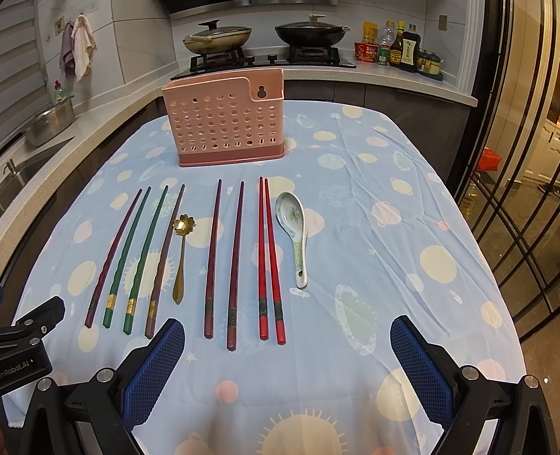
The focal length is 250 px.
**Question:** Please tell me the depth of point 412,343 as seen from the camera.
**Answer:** Approx. 3.3 in

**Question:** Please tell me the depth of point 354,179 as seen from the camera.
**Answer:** Approx. 14.4 in

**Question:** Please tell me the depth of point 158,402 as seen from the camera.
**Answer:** Approx. 6.3 in

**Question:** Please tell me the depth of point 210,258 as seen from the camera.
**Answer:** Approx. 10.5 in

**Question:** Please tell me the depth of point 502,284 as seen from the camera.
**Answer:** Approx. 27.7 in

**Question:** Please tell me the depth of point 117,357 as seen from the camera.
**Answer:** Approx. 7.3 in

